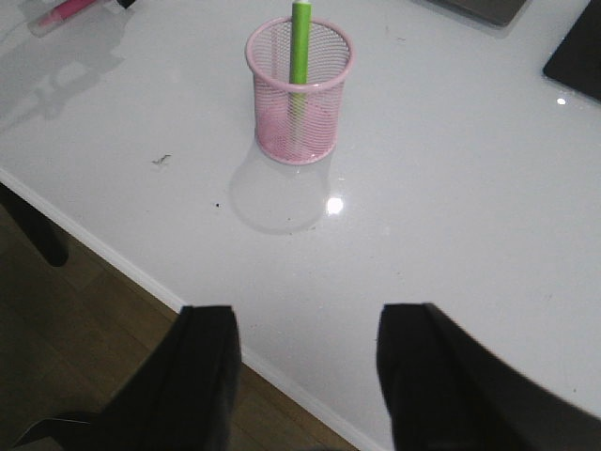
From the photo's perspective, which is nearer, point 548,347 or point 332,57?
point 548,347

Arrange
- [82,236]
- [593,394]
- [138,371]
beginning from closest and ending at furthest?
[138,371] < [593,394] < [82,236]

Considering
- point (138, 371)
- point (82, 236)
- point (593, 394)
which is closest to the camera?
point (138, 371)

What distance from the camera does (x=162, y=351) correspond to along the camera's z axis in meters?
0.09

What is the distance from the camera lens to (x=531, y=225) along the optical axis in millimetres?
415

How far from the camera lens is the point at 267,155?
1.461ft

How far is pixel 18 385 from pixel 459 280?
3.550 feet

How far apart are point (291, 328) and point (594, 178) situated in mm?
325

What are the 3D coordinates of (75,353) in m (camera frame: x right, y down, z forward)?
(-0.526, 0.330, 1.107)

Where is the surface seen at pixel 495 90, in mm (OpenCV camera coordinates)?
(214, -134, 505)

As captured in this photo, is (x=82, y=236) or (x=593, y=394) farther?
(x=82, y=236)

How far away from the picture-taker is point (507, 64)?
528 millimetres

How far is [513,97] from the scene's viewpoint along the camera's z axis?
500mm

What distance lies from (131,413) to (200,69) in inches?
18.64

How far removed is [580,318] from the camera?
0.37 metres

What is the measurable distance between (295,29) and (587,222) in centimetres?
30.9

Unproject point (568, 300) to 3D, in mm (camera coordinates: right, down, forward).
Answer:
(220, 69, 379)

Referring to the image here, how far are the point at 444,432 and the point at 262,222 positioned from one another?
33.6 centimetres

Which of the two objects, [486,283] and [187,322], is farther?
[486,283]

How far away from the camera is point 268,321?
1.180 feet

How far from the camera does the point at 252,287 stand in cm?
37.3

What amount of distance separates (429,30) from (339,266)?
0.34m

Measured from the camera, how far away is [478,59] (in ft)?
1.74
